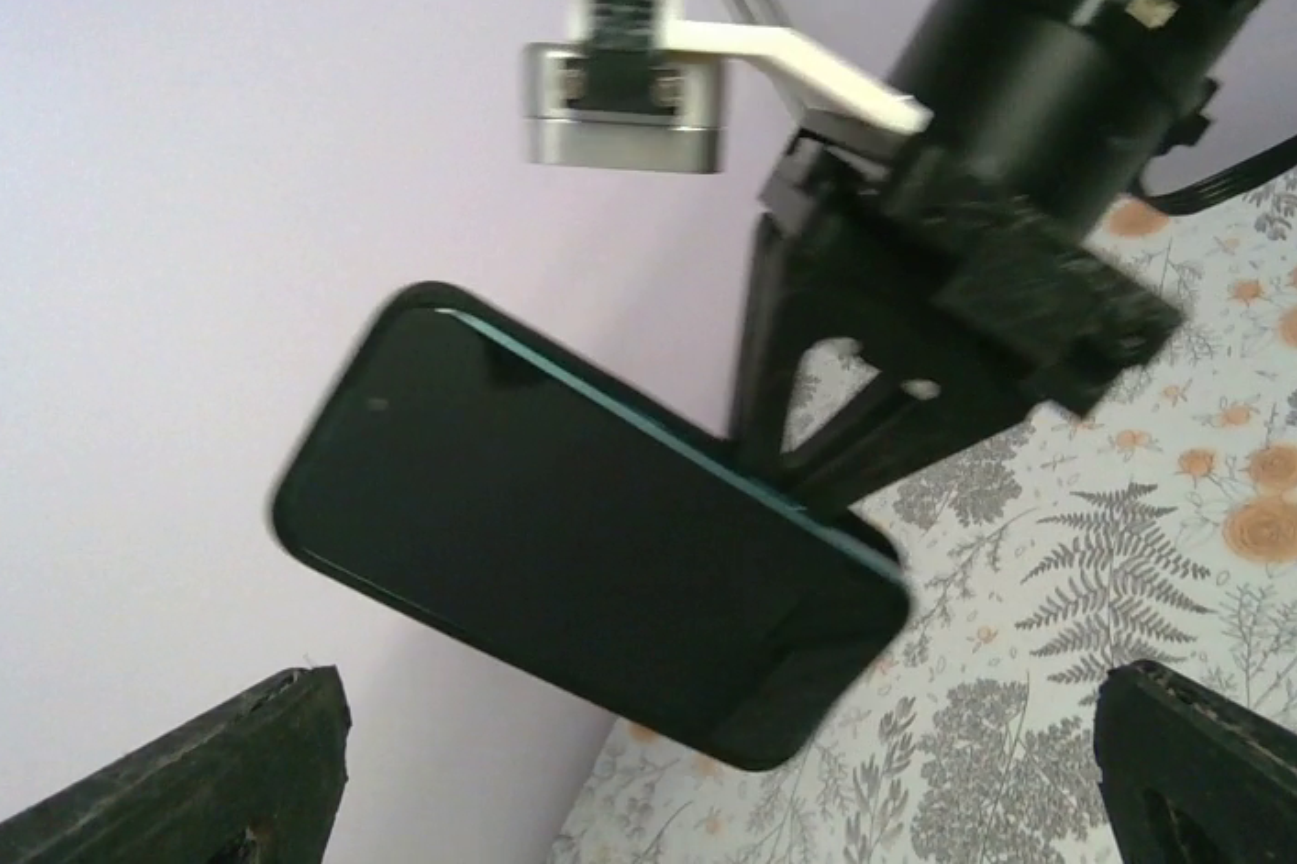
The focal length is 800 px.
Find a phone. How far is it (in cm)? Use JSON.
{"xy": [501, 496], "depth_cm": 18.7}
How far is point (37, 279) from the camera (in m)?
0.36
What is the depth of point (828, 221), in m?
0.16
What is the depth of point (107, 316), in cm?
37.9
